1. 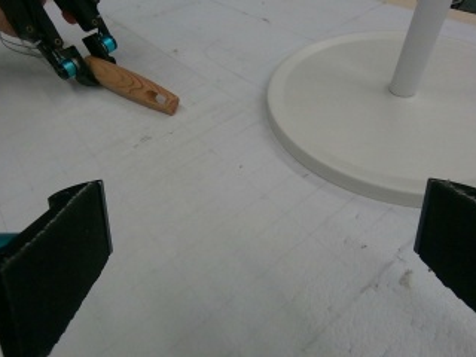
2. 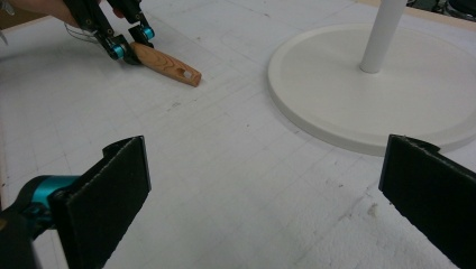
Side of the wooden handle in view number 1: left.
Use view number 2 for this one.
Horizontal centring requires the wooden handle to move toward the right.
